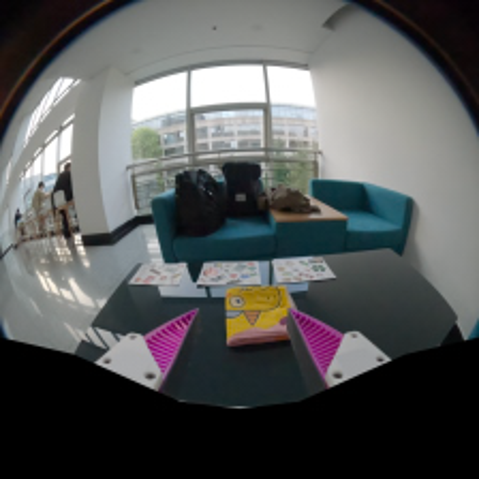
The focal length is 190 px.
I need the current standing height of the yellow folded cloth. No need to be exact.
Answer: It's 3cm tall.
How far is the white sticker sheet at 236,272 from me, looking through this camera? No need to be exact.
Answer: Close to 65cm.
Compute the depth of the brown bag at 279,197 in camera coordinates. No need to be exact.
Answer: About 109cm from the camera.
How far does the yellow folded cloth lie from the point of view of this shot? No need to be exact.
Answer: Around 43cm.
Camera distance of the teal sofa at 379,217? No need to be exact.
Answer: Around 128cm.
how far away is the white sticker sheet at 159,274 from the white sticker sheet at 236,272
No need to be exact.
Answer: I get 29cm.
